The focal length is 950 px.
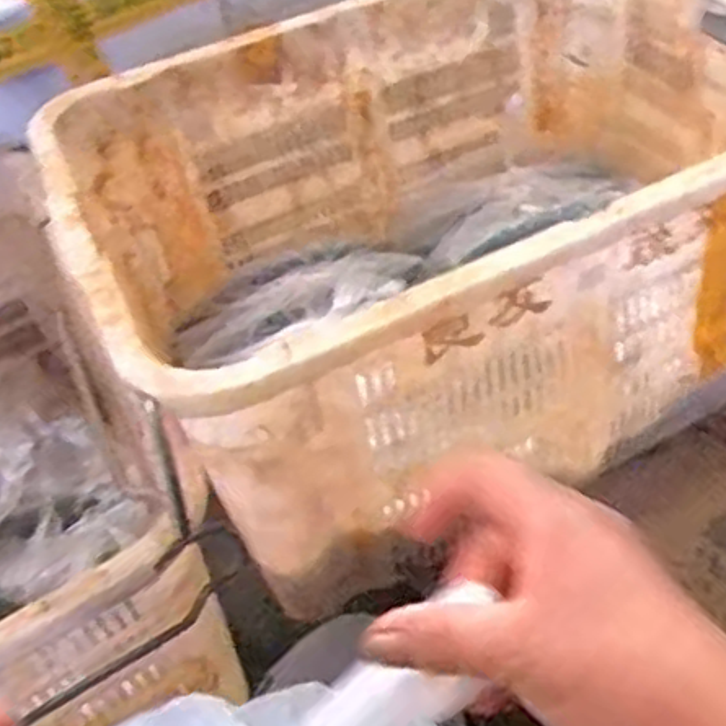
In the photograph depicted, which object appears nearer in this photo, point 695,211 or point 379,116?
point 695,211

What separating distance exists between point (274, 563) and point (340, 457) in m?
0.121

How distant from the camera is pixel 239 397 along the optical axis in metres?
0.612

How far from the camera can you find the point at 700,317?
2.658ft

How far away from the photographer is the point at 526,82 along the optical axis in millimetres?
1110

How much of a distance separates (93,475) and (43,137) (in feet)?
1.437

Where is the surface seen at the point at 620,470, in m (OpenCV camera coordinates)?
(0.250, 0.104, 0.916)

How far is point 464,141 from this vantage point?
112.7cm

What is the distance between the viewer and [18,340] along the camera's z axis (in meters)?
1.277

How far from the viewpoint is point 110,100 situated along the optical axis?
2.885 feet

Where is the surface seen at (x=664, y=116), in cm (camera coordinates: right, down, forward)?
(35.2, -28.7, 105.5)

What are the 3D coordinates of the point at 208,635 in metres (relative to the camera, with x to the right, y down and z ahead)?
(-0.122, 0.216, 0.810)

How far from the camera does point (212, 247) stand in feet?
3.507

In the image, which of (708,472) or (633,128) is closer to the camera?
(708,472)

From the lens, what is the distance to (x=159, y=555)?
0.715 m

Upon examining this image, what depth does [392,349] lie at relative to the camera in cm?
66.5

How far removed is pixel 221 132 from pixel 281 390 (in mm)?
459

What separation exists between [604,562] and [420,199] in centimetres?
87.3

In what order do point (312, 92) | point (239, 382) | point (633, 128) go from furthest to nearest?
point (633, 128) → point (312, 92) → point (239, 382)

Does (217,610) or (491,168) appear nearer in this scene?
(217,610)

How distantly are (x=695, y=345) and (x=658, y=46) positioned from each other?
384mm

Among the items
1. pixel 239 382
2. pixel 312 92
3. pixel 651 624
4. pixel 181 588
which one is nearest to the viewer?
pixel 651 624

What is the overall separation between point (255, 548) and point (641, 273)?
372 mm
